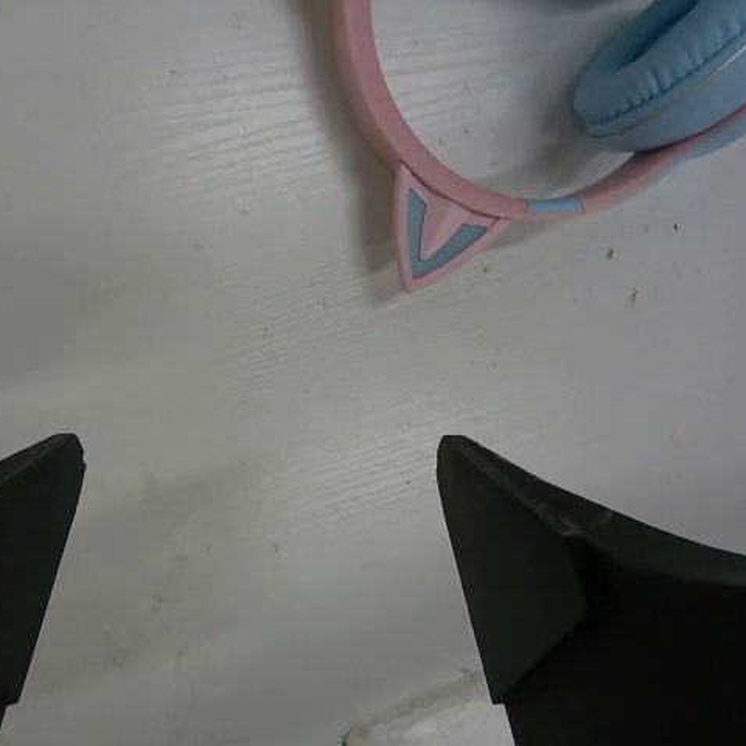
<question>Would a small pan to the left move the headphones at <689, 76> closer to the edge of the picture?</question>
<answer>yes</answer>
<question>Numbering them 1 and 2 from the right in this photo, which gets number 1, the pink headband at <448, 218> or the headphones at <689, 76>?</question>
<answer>the headphones</answer>
